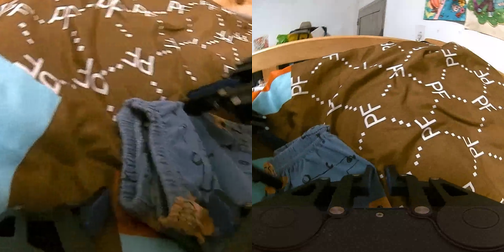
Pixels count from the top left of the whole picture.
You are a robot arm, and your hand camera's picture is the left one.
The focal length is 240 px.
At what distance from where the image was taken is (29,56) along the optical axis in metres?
0.132

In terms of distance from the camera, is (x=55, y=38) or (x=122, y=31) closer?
(x=55, y=38)

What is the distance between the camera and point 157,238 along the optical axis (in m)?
0.141

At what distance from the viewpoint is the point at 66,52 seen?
182mm

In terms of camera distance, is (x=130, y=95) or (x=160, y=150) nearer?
(x=160, y=150)

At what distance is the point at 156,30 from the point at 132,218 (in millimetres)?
213

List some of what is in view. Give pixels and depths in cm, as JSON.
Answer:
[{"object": "brown blanket", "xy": [80, 67], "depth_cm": 18.4}, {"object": "blue pants", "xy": [189, 164], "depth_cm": 16.4}]

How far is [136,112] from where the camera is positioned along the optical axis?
0.177 meters

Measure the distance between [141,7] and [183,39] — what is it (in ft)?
0.232

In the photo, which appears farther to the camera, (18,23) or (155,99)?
(155,99)

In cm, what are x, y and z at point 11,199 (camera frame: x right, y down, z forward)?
(-5.9, 3.6, 10.8)

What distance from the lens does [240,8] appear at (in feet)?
1.390

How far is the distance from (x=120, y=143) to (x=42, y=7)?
14.9cm

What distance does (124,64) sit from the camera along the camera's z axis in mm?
213

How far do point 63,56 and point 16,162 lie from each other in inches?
3.72

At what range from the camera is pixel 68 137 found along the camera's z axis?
0.457 feet

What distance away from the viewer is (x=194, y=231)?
126 millimetres

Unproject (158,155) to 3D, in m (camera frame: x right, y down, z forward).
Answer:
(0.021, 0.019, 0.155)
